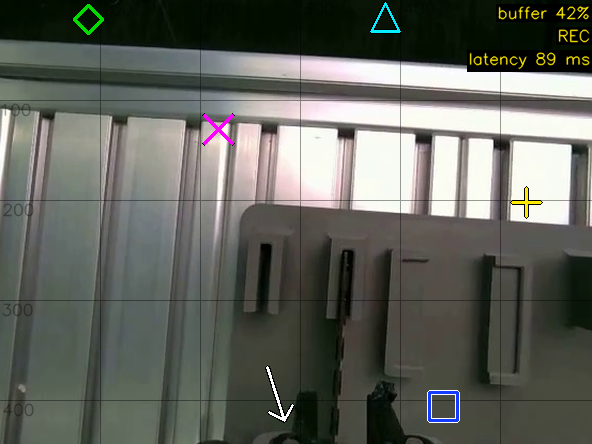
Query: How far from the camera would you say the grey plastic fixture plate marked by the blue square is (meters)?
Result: Approx. 0.20 m
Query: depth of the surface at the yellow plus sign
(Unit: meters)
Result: Approx. 0.21 m
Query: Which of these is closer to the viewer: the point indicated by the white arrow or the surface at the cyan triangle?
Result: The point indicated by the white arrow
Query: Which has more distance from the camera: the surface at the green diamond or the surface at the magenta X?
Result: The surface at the green diamond
